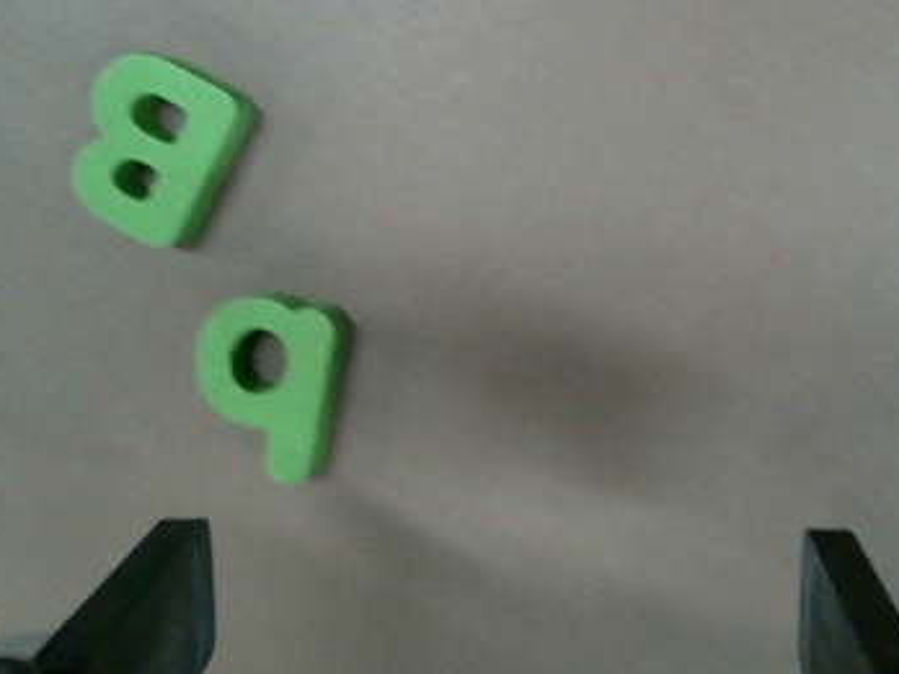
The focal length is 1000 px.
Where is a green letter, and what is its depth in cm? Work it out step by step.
Location: (153, 174)
Endpoints: (114, 225), (192, 68)
Apparent span = √((192 - 114)² + (225 - 68)²) = 175 px
True span ≈ 3.1 cm
Depth = focal length · true span / apparent span = 1000 · 3.1 / 175 = 17.7 cm
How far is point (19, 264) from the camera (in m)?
0.185
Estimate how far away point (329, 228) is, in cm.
18.3
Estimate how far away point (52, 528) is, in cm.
19.1
